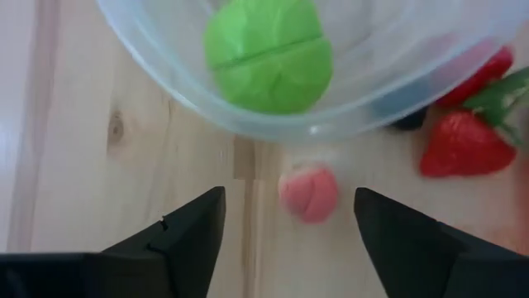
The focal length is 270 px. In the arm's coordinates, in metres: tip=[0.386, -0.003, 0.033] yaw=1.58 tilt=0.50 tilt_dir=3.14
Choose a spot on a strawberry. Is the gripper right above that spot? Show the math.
Strawberry: pixel (464, 142)
Spot straight below the gripper: (288, 198)
Gap right in the image ≈ 0.069 m
Gap up in the image ≈ 0.021 m
Image right, in the arm's axes = (cos(yaw), sin(yaw)) = (cos(1.58), sin(1.58)) = (-0.009, 1.000)
Image up, in the arm's axes = (-sin(yaw), cos(yaw)) = (-1.000, -0.009)
Move = gap right × image right + gap up × image up = 0.069 × (-0.009, 1.000) + 0.021 × (-1.000, -0.009) = (-0.022, 0.069) m
Target = tip + move = (0.386, -0.003) + (-0.022, 0.069) = (0.364, 0.066) m
Distance to move = √((-0.022)² + 0.069²) = 0.072 m
Lined up (within 0.02 m)? 0.072 ≥ 0.02, so no
